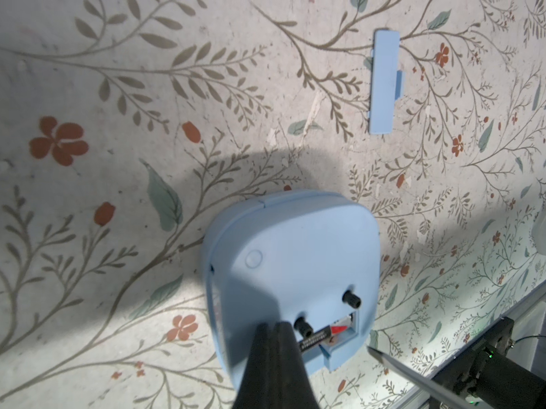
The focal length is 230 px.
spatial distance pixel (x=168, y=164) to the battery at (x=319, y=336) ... 0.106 metres
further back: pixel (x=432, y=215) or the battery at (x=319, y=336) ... Pixel (x=432, y=215)
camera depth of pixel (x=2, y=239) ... 0.080 metres
